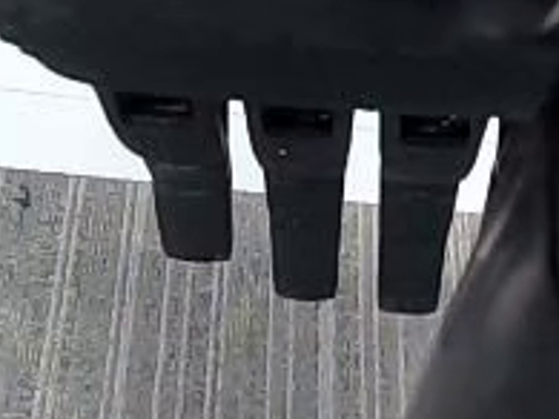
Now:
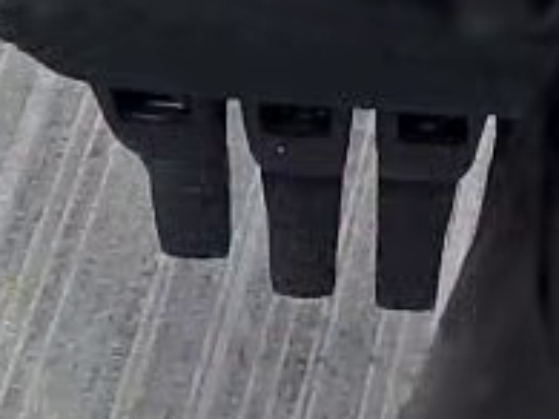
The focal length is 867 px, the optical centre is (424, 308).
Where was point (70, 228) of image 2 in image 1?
out of view
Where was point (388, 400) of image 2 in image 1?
out of view
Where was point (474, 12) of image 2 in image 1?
on the gripper
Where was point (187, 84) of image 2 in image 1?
on the gripper
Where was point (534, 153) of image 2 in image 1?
on the gripper
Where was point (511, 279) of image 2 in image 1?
on the gripper
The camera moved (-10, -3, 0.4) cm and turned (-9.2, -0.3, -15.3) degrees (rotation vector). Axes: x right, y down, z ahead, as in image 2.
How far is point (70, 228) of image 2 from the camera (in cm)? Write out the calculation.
Same point in image 1: out of view, so can't triangulate
Depth by eye ≈ 61.2 cm
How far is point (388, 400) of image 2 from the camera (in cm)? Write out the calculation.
Same point in image 1: out of view, so can't triangulate
Depth by eye ≈ 65.0 cm
